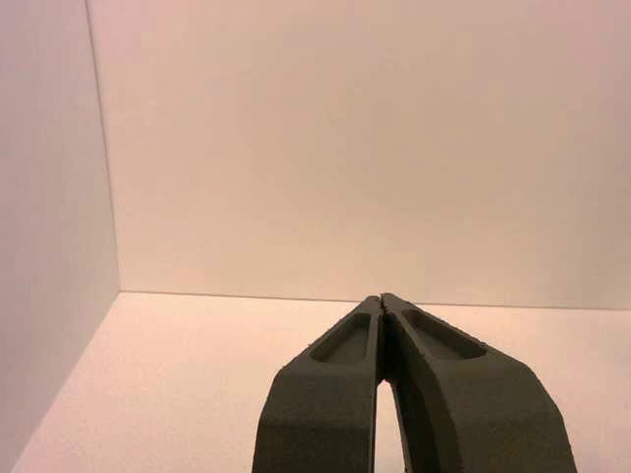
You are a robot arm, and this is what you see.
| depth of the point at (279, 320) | 714 millimetres. |
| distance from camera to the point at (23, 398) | 507 millimetres. |
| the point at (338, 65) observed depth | 587 millimetres. |
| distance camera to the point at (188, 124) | 627 millimetres. |
